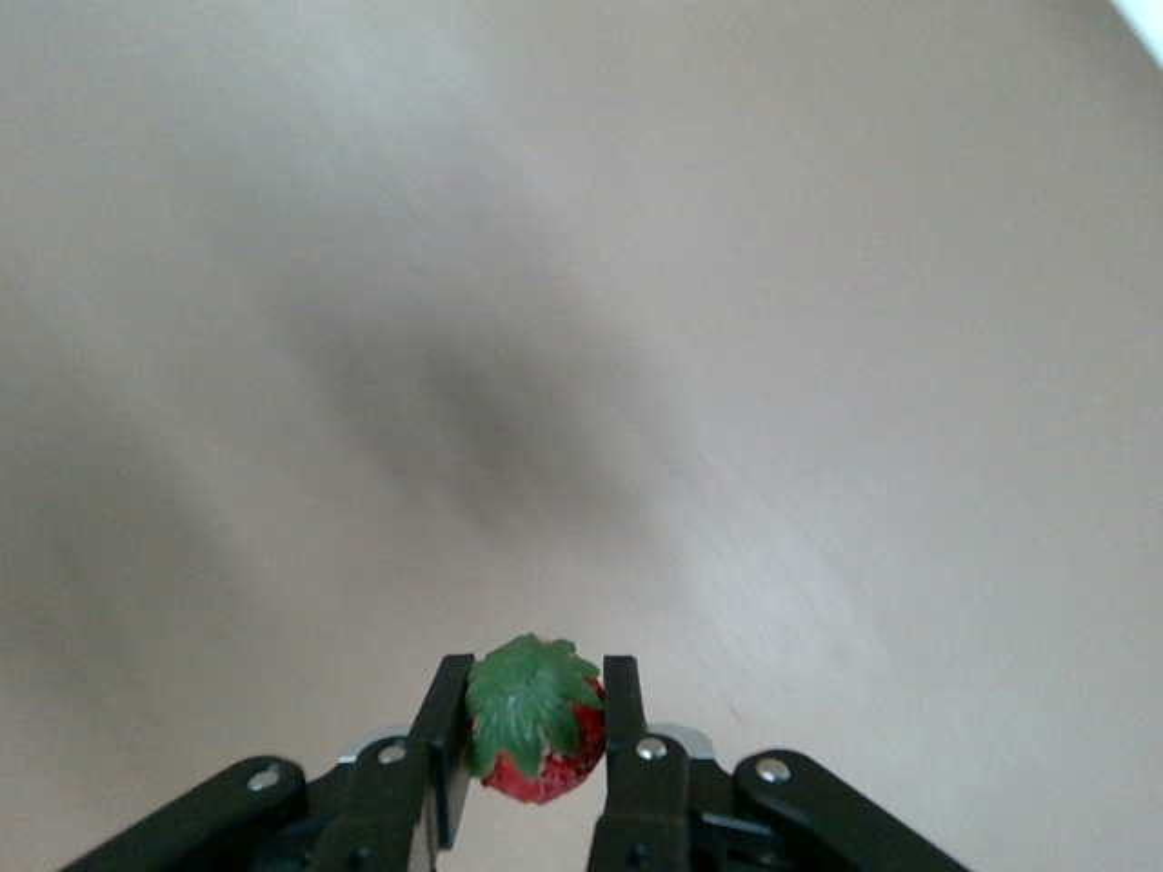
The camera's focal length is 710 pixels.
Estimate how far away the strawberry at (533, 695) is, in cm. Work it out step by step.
Actual size ≈ 3.1 cm
Opposite edges: (532, 634), (537, 801)
Apparent size = √((537 - 532)² + (801 - 634)²) = 167 px
Depth = focal length × actual size / apparent size = 710 × 3.1 / 167 = 13.2 cm
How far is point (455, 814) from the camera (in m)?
0.131
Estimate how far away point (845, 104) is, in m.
0.271
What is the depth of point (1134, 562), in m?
0.267
